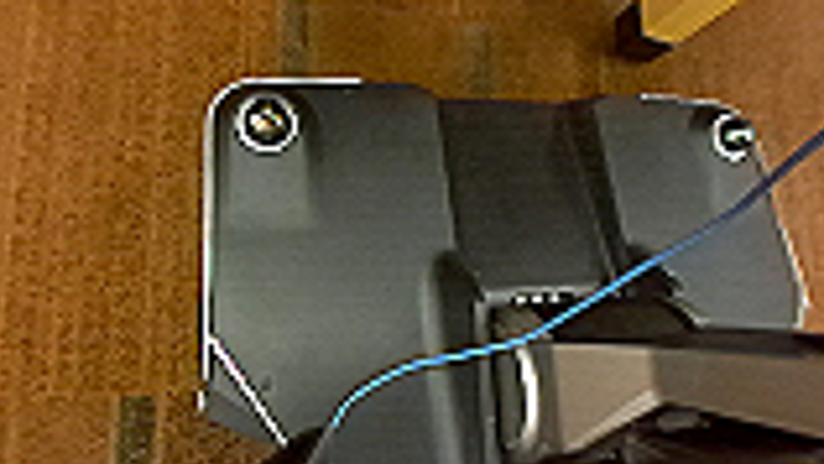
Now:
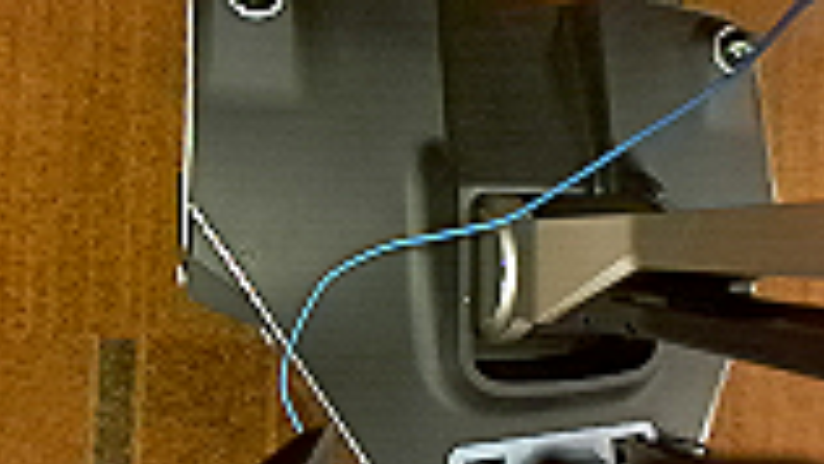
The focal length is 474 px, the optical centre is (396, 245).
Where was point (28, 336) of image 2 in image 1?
[50, 397]
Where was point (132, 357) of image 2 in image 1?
[152, 415]
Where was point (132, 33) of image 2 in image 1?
[160, 103]
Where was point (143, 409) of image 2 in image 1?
out of view
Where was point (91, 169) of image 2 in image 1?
[116, 233]
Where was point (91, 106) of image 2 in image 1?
[119, 173]
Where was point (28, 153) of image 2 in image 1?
[58, 219]
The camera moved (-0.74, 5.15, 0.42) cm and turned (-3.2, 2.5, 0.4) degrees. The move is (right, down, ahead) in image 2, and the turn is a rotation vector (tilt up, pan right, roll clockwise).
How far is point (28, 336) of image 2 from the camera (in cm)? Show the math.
Same point in image 1: (50, 397)
Lens distortion: small
Corrected for the turn = (50, 397) rotated by (3.2, -2.5, -0.4) degrees = (24, 375)
Parallax in y = 375 - 336 = 39 px
Pixels from centre = 375 - 245 = 130 px
Depth = (focal length * move down - pixels from centre * move ahead) / parallax = (474 * 5.15 - 130 * 0.42) / 39 = (2441.1 - 54.6) / 39 = 2386.5 / 39 = 61.2 cm
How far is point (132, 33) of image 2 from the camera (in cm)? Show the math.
Same point in image 1: (160, 103)
Lens distortion: small
Corrected for the turn = (160, 103) rotated by (3.2, -2.5, -0.4) degrees = (128, 72)
Parallax in y = 72 - 33 = 39 px
Pixels from centre = 72 - 245 = -173 px
Depth = (focal length * move down - pixels from centre * move ahead) / parallax = (474 * 5.15 - (-173) * 0.42) / 39 = (2441.1 - (-72.66)) / 39 = 2513.76 / 39 = 64.5 cm
